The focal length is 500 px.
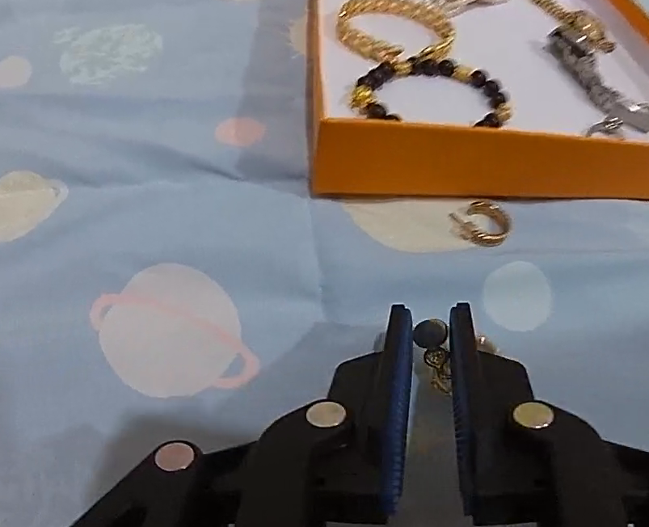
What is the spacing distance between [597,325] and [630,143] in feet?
0.22

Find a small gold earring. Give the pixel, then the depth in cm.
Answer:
[435, 353], 13.5 cm

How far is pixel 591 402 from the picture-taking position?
5.10 inches

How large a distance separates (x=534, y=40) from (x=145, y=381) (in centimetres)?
25.7

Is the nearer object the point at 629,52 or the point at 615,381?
the point at 615,381

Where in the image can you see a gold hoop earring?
(482, 222)

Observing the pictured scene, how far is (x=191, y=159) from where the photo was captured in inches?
6.73

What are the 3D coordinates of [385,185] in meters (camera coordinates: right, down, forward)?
(0.019, -0.025, 0.159)

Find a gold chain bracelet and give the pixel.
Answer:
(393, 24)

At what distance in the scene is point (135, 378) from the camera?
0.13 m

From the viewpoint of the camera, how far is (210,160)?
171mm

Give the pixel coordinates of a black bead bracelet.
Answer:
[429,89]

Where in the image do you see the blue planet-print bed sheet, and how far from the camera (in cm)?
[25,149], 16.6 cm

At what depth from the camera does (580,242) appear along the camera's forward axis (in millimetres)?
163

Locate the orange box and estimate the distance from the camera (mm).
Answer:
(534, 166), 154 mm

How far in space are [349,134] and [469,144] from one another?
0.04 m

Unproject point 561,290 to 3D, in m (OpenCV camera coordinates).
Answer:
(0.077, 0.011, 0.152)

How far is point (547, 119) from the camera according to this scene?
0.662ft

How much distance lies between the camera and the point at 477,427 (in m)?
0.08

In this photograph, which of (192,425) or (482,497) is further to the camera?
(192,425)

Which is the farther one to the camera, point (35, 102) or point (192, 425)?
point (35, 102)

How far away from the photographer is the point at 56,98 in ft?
0.60

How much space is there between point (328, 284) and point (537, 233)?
0.250 ft
